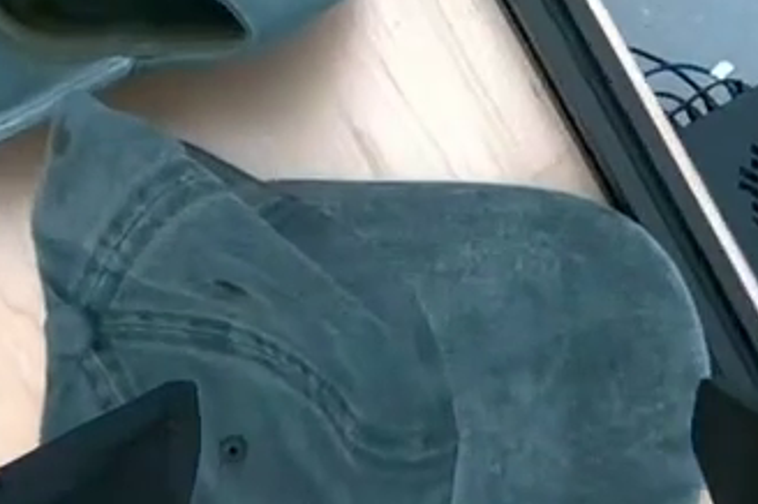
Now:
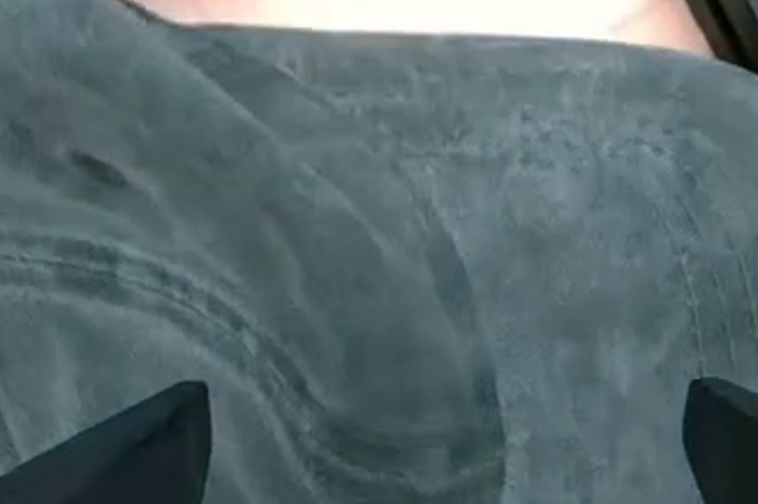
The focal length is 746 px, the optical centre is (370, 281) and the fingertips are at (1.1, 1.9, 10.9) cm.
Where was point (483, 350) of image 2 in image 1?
[444, 385]
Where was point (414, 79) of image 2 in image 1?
[408, 220]
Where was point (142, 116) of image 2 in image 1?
[264, 271]
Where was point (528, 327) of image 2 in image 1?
[470, 371]
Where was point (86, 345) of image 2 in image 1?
[206, 379]
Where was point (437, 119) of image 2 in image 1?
[421, 248]
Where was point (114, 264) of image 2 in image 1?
[226, 331]
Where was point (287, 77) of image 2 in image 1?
[332, 220]
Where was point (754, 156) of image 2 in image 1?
[608, 267]
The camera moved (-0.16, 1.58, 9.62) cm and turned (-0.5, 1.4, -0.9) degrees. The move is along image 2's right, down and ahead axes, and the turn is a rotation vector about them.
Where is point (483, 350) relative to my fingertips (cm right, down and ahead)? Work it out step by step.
In image 1: (444, 385)
Lens distortion: small
With the camera's turn undone = (444, 385) rotated by (0.5, -1.4, 0.9) degrees = (424, 379)
Shift in x = 424 - 483 = -59 px
Pixels from centre = 424 - 370 = 54 px
Depth = (focal length * move right - pixels from centre * move ahead) / shift = (746 * (-0.16) - 54 * 9.62) / (-59) = (-119.36 - 519.48) / (-59) = -638.84 / (-59) = 10.8 cm
Right of the camera = (x - centre x) * depth / focal length = (483 - 370) * 10.8 / 746 = 1.6 cm
Down from the camera = (y - centre y) * depth / focal length = (350 - 281) * 10.8 / 746 = 1.0 cm
From the fingertips = (right, down, depth) - fingertips = (1.6, 1.0, 10.8) - (1.1, 1.9, 10.9) = (0.5, -0.9, -0.1) cm
Is that point where the fingertips would close? yes
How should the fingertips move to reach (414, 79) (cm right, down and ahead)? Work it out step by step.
In image 1: (408, 220)
Lens distortion: small
With the camera's turn undone = (408, 220) rotated by (0.5, -1.4, 0.9) degrees = (391, 214)
Shift in y = 214 - 79 = 135 px
Pixels from centre = 214 - 281 = -67 px
Depth = (focal length * move down - pixels from centre * move ahead) / shift = (746 * 1.58 - (-67) * 9.62) / 135 = (1178.68 - (-644.54)) / 135 = 1823.22 / 135 = 13.5 cm
Right of the camera = (x - centre x) * depth / focal length = (414 - 370) * 13.5 / 746 = 0.8 cm
Down from the camera = (y - centre y) * depth / focal length = (79 - 281) * 13.5 / 746 = -3.7 cm
From the fingertips = (right, down, depth) - fingertips = (0.8, -3.7, 13.5) - (1.1, 1.9, 10.9) = (-0.3, -5.6, 2.6) cm
Is that point where the fingertips would close? no
